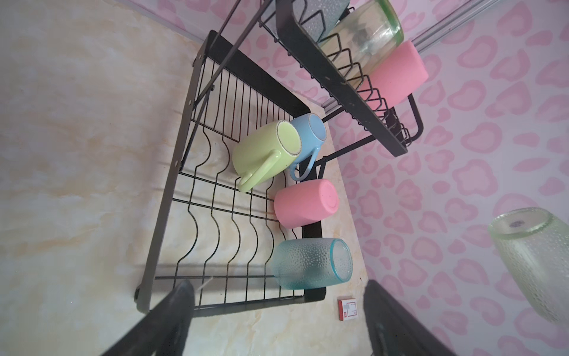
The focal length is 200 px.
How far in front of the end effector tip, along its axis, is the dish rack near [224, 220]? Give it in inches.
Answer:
7.6 in more.
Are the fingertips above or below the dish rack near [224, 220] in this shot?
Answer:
In the shot, the fingertips are below the dish rack near [224, 220].
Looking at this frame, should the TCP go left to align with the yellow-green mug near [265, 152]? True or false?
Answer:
true
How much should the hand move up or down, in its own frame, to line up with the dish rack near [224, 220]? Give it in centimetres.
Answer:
It's 11.2 cm down.
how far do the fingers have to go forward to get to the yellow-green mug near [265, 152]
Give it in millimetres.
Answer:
Approx. 226 mm.
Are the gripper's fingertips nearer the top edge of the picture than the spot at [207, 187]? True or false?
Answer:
False.
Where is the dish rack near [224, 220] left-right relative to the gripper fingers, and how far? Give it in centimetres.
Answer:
Close to 8.6 cm left.
